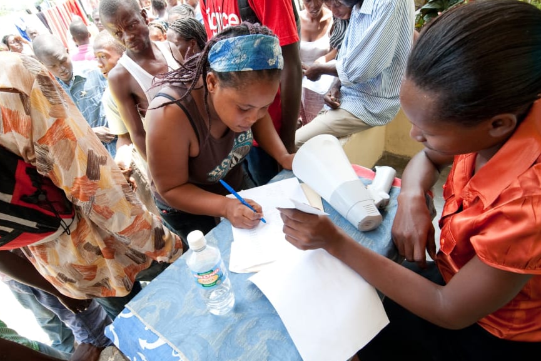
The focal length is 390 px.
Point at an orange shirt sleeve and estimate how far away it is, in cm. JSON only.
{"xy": [535, 235], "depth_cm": 59.3}
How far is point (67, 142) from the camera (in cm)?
78.4
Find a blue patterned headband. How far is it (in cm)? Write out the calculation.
Position in the image: (246, 54)
Endpoints: (207, 56), (280, 50)
Size in pixels = √((280 − 207)² + (56 − 50)²) = 73 px
Actual size ≈ 17.4 cm
Distance = focal length × actual size / size in pixels = 390 × 17.4 / 73 = 93.0 cm
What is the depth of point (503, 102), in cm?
61.8
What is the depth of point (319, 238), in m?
0.742
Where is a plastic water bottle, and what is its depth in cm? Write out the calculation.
Position in the image: (209, 274)
Endpoints: (192, 231), (226, 313)
Size in pixels = √((226 − 192)² + (313 − 231)²) = 89 px
Actual size ≈ 17.2 cm
Distance = focal length × actual size / size in pixels = 390 × 17.2 / 89 = 75.4 cm
